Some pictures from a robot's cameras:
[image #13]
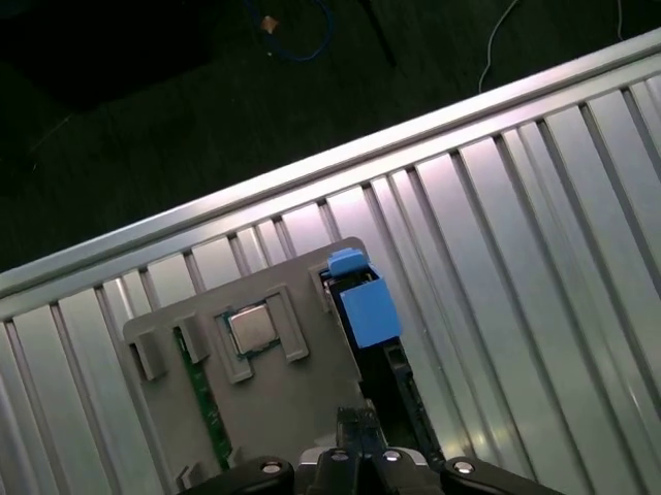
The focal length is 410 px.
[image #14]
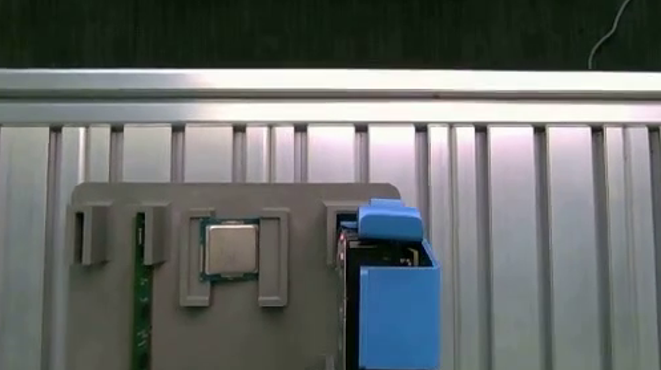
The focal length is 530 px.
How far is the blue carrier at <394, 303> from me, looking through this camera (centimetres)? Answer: Maybe 12.5 cm.
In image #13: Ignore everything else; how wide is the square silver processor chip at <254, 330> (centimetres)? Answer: It's about 3.1 cm across.
